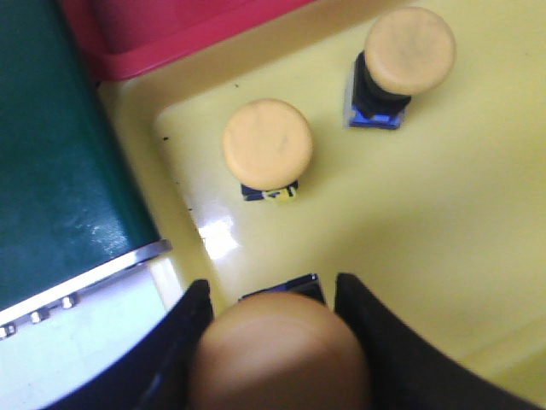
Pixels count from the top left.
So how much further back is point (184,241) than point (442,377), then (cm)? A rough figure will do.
Point (184,241) sits deeper in the scene than point (442,377), by 16 cm.

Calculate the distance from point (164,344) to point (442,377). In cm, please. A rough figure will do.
The distance from point (164,344) to point (442,377) is 5 cm.

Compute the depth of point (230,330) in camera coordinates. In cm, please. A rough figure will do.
The distance between the lens and point (230,330) is 9 cm.

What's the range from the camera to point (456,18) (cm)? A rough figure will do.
In camera coordinates, point (456,18) has a depth of 26 cm.

